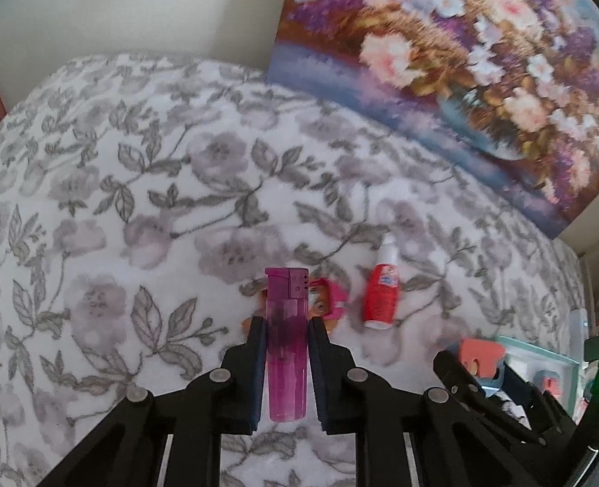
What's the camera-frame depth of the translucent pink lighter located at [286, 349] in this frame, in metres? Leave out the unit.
0.116
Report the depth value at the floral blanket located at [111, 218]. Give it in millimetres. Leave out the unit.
202
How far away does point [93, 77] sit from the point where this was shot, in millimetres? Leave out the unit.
293
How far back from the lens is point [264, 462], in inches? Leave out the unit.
5.8
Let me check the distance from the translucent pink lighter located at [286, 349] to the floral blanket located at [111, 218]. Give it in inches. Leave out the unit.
7.9
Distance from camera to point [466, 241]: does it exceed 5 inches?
yes
